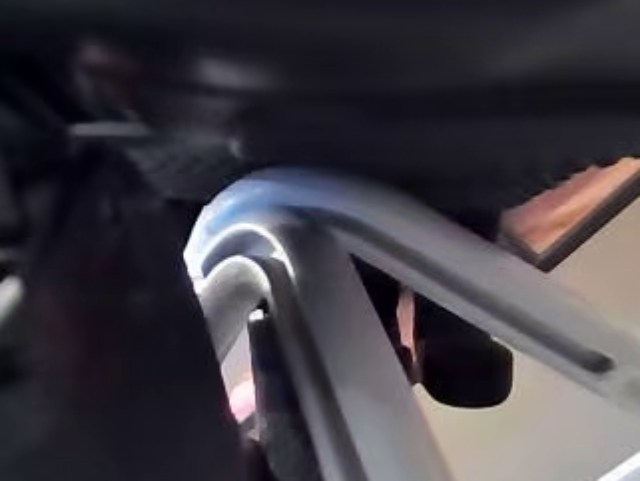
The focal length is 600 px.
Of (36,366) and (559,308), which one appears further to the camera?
(559,308)

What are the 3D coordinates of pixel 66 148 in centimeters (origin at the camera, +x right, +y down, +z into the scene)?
(-2.1, -0.8, 5.4)

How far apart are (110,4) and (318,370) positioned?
0.137ft

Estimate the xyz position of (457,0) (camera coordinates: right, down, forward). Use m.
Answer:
(0.012, -0.020, 0.052)

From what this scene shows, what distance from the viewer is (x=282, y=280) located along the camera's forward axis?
74 millimetres

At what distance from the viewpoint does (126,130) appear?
0.058m

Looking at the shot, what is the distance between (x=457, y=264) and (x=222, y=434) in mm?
35

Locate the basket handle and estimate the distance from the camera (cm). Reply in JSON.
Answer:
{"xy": [383, 450], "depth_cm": 6.5}

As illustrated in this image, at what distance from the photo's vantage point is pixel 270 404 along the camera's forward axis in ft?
0.326

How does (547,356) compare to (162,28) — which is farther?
(547,356)

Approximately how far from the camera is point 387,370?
0.223 ft

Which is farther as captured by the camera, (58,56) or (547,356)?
(547,356)

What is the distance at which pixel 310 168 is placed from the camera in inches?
2.62

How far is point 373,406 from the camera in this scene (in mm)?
67

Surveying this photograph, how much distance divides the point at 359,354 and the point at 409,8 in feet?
0.121

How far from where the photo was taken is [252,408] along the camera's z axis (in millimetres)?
101

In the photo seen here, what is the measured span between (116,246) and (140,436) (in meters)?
0.019

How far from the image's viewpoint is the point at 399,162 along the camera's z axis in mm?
64
